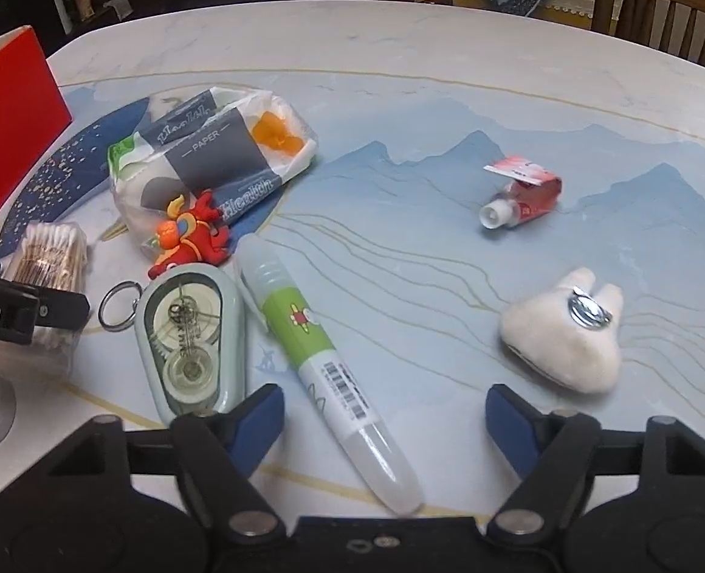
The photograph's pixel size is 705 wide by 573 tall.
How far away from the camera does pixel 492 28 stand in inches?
15.09

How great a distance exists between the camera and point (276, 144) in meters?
0.246

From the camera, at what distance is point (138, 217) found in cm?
22.3

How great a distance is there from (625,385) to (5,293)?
0.261 meters

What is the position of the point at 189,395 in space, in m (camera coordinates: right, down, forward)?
(-0.066, 0.043, 0.170)

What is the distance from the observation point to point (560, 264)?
20.9 cm

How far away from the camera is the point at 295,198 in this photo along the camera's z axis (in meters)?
0.253

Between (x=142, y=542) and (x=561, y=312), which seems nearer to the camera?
(x=142, y=542)

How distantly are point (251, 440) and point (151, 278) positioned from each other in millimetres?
137

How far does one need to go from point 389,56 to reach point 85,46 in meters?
0.477

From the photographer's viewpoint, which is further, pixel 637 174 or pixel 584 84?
pixel 584 84

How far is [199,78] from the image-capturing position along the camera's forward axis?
0.365 metres

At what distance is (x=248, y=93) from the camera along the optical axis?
0.233 m

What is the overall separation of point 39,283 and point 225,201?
0.386 feet

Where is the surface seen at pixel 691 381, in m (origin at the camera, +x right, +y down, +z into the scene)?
(0.155, 0.044, 0.163)

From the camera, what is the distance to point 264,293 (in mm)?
194

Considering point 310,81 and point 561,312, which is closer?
point 561,312

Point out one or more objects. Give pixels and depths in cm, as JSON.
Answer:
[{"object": "marker", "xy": [331, 370], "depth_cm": 16.9}]
